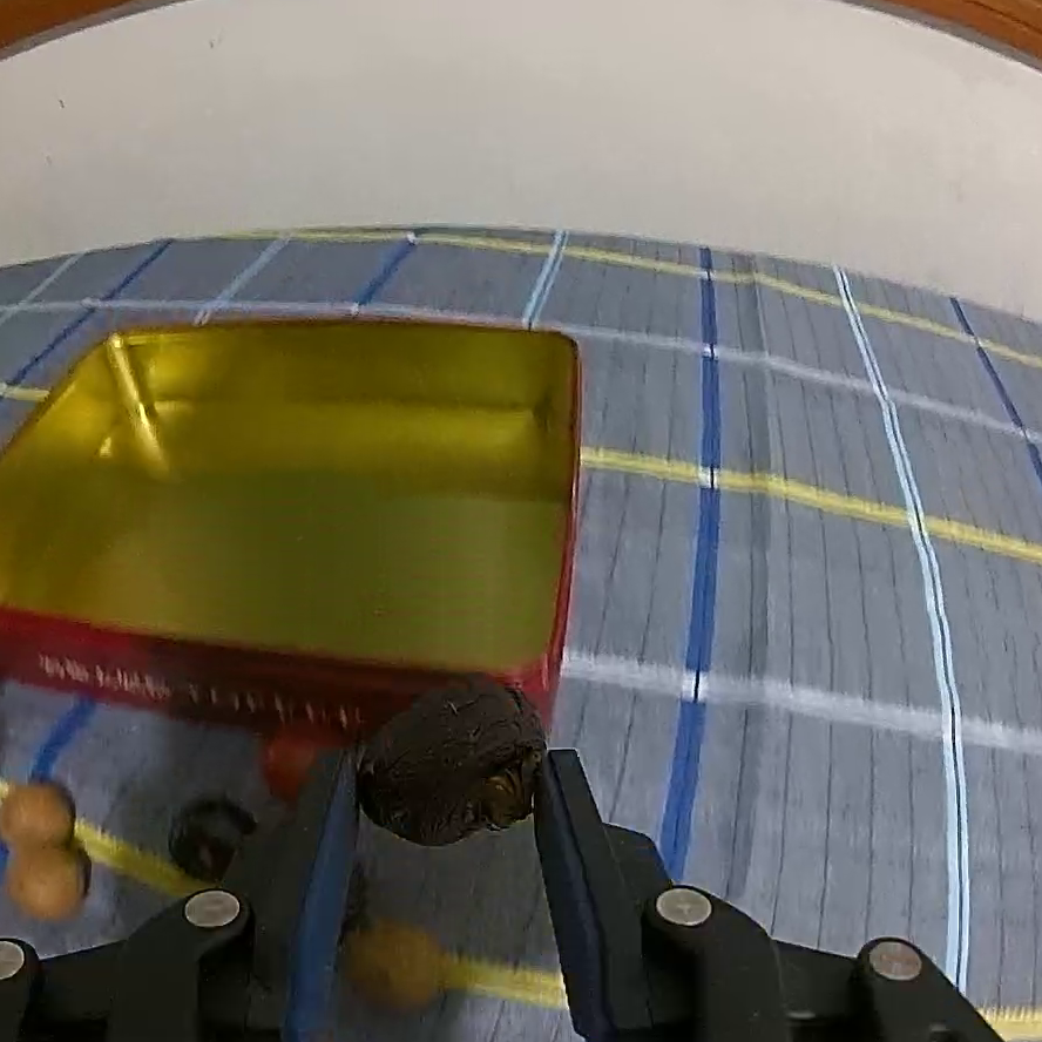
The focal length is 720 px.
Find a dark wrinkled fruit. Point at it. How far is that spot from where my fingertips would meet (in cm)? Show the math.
Where the fingertips would meet: at (449, 786), depth ≈ 12.9 cm
Dark wrinkled fruit: at (451, 766), depth ≈ 11.4 cm
Forward = object depth − fingertip depth = 11.4 − 12.9 = -1.5 cm
Right of the fingertips ≈ 0.0 cm
Down from the fingertips ≈ -0.8 cm
Straight-line distance = √(forward² + right² + down²) = √((-1.5)² + 0.0² + (-0.8)²) = 1.7 cm
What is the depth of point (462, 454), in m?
0.321
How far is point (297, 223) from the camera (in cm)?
64.0
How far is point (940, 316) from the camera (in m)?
0.412
